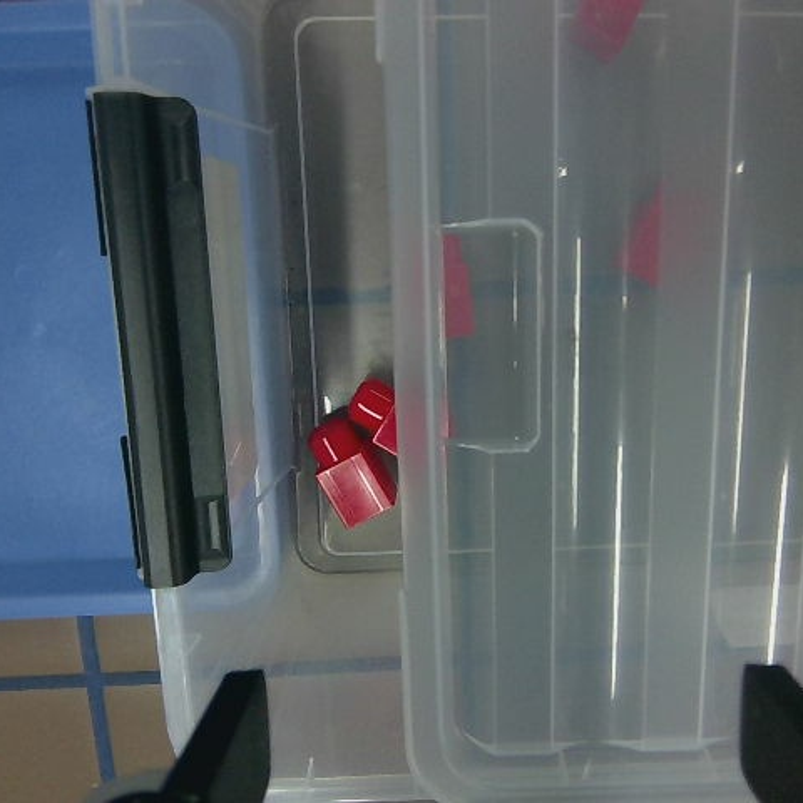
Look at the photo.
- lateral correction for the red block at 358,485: Left: 5.9 centimetres.
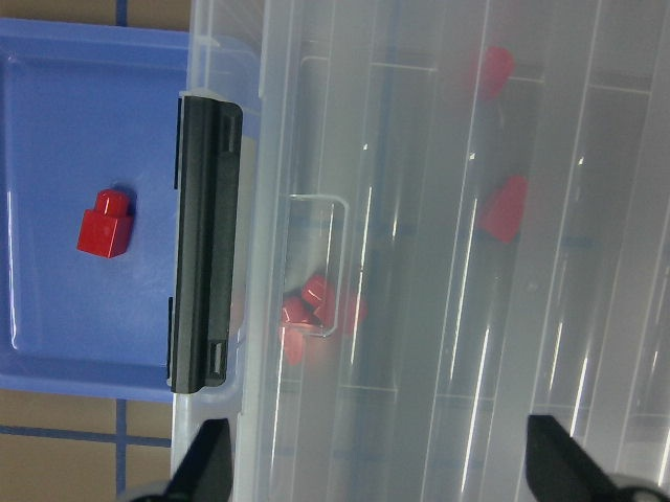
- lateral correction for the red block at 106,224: Left: 21.9 centimetres.
